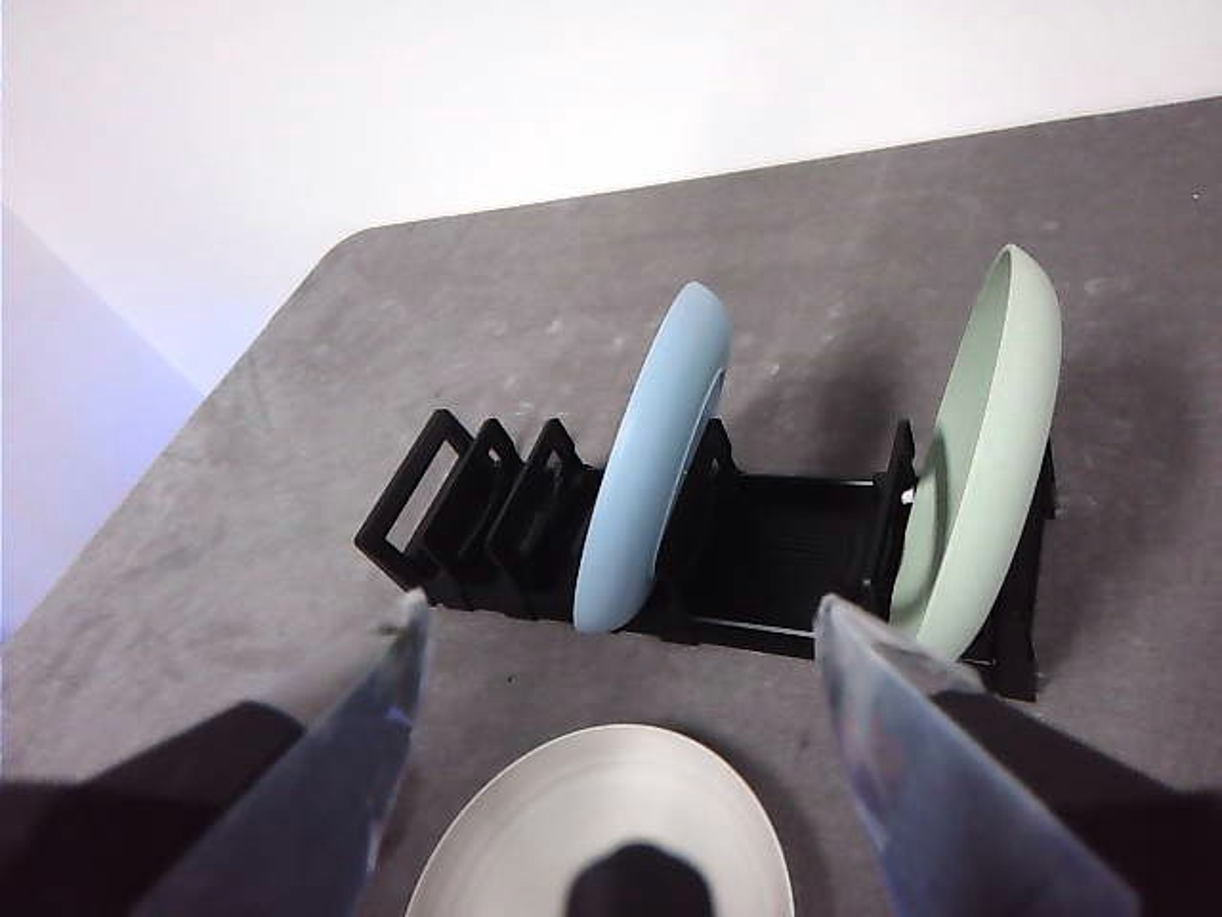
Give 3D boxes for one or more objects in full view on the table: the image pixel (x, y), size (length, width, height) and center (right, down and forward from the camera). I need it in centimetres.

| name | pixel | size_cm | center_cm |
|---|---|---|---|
| white plate | [678, 384] | [15.0, 3.4, 18.3] | [4.1, 3.0, 43.2] |

